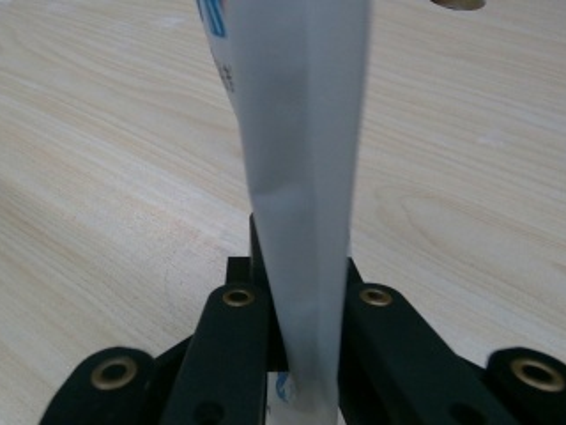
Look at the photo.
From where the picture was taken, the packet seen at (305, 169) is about 60 millimeters away.
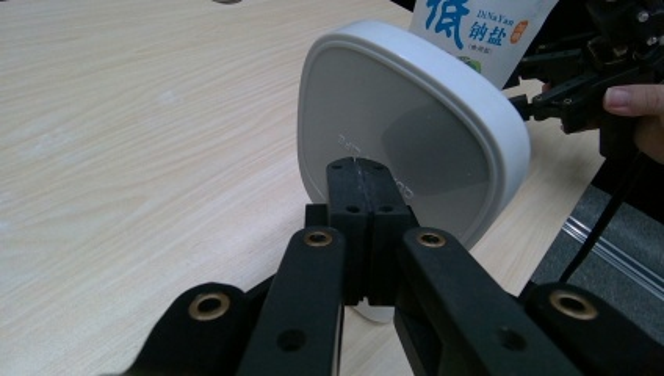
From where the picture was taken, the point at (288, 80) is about 378 millimeters away.
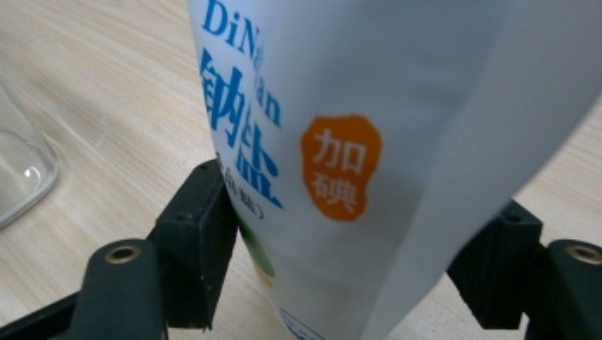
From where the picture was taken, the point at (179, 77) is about 236 millimeters away.
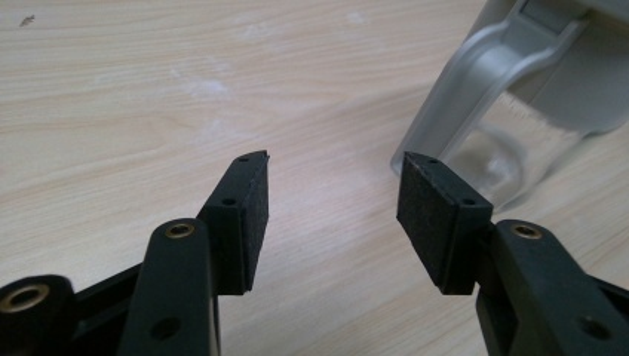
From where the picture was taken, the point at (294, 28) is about 278 millimeters away.
